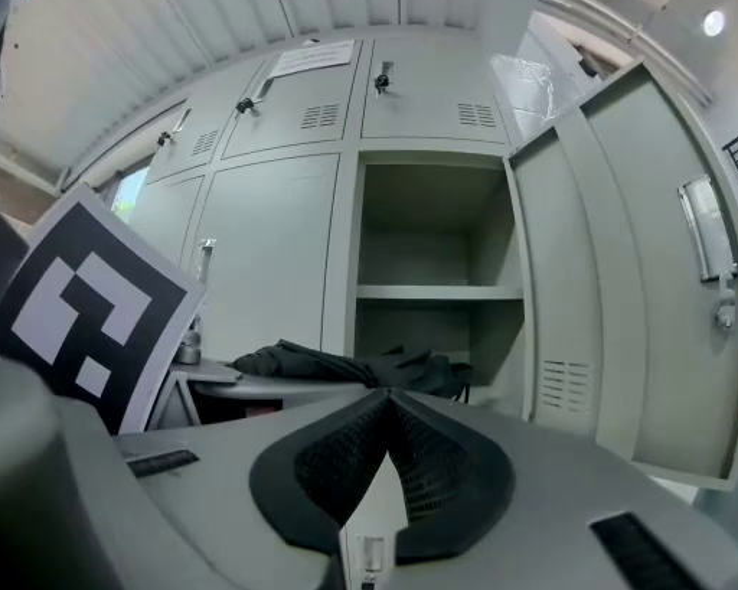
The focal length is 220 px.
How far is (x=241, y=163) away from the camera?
1.094 feet

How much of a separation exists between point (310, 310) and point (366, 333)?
1.386 ft

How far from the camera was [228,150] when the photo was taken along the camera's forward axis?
345mm

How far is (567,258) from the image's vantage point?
197 millimetres

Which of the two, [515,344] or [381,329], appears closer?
[515,344]

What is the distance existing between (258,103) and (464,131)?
0.444m

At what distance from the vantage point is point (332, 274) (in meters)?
0.284

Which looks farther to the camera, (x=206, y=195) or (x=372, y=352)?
(x=372, y=352)

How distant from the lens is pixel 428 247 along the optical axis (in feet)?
2.207

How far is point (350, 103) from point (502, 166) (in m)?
0.299

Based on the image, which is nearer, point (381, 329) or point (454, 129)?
point (454, 129)

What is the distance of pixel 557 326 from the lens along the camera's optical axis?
0.212 meters

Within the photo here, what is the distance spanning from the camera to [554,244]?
21.5cm

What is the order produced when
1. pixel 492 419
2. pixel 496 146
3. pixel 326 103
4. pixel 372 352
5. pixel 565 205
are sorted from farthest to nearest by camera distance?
pixel 372 352
pixel 326 103
pixel 496 146
pixel 565 205
pixel 492 419

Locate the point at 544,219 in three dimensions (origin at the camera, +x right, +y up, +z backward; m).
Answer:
(0.234, 0.098, -0.228)

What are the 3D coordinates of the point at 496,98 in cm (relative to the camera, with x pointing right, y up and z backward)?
(24.4, 38.3, -28.7)

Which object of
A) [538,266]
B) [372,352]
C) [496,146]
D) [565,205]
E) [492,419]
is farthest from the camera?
[372,352]

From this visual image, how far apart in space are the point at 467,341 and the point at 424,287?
0.418 metres

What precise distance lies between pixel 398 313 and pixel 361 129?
512 mm

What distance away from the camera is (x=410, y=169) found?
1.110 ft

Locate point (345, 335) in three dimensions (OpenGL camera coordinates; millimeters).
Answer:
(-30, -51, -275)

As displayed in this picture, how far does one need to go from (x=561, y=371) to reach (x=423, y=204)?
0.426 metres

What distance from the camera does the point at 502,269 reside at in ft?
1.336
